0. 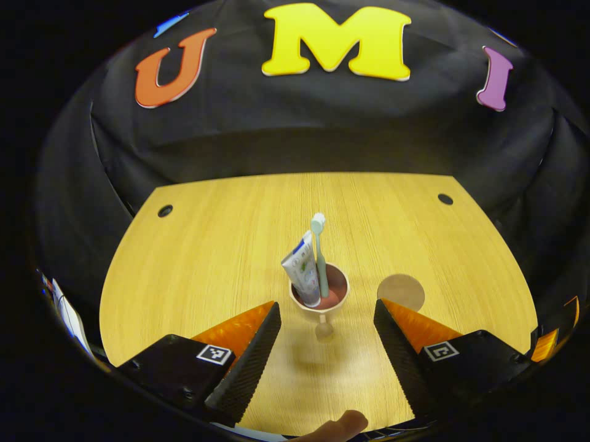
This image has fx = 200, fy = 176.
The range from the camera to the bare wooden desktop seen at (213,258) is 37.0cm.
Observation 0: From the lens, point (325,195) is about 48.6cm away.
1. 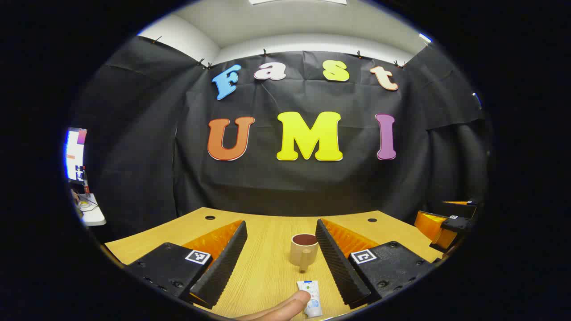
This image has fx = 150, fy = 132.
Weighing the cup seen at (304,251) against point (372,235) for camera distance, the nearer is the cup seen at (304,251).
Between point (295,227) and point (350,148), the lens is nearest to point (295,227).
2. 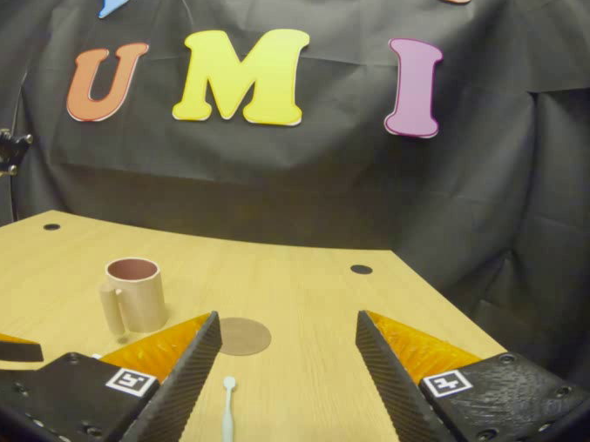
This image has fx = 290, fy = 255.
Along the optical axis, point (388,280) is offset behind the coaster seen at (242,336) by 22.0cm.
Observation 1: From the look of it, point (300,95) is 72.7cm from the camera.
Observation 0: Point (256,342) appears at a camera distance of 8.9cm.
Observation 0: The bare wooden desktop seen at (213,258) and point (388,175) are 53.1cm apart.
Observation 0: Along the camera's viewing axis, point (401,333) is 8.2cm out.
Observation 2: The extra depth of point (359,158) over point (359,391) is 40.1cm.
